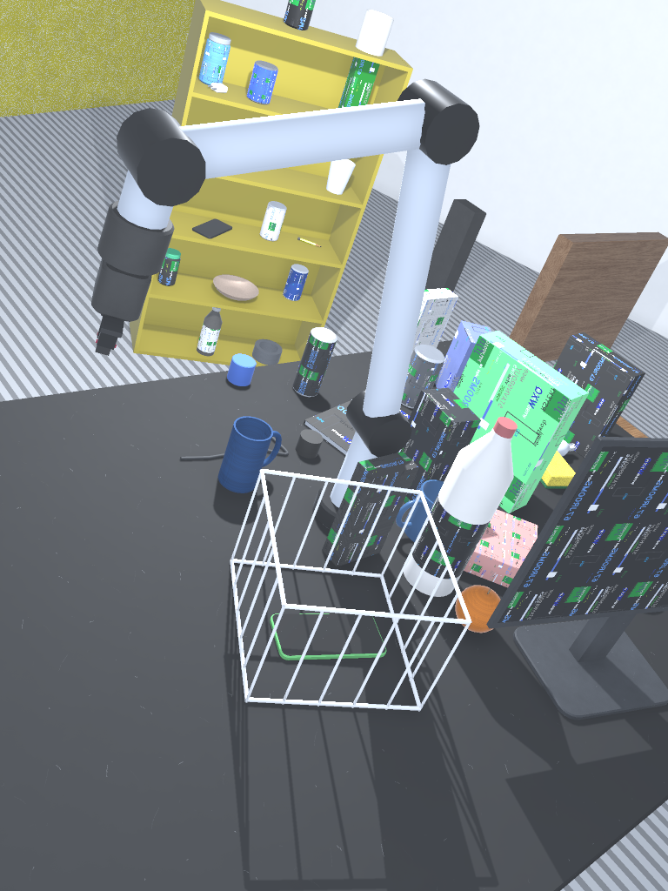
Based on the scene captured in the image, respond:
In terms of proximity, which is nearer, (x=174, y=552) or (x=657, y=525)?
(x=657, y=525)

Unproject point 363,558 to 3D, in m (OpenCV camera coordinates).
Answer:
(0.046, 0.180, 1.410)

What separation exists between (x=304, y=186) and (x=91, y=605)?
208.8 centimetres

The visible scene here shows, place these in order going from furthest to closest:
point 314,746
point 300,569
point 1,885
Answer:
point 300,569
point 314,746
point 1,885

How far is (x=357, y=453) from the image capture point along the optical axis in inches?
54.34

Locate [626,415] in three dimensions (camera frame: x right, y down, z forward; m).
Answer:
(1.306, -0.134, 3.947)

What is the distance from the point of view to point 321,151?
99.1cm

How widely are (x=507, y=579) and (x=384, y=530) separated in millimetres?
232

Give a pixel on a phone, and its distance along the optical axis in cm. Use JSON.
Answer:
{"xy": [326, 636], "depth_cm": 124.0}

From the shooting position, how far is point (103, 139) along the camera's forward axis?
466.7 cm

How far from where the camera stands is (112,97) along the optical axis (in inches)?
201.10

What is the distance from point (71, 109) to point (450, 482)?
14.313ft

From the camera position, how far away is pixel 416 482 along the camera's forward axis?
153.7 centimetres

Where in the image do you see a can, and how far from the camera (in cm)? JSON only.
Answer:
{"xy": [421, 372], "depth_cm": 178.8}

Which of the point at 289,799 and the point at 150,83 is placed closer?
the point at 289,799

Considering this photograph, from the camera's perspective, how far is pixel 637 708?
132.2cm

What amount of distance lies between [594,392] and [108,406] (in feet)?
3.243

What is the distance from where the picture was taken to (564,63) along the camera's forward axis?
15.174ft

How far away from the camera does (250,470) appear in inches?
55.98
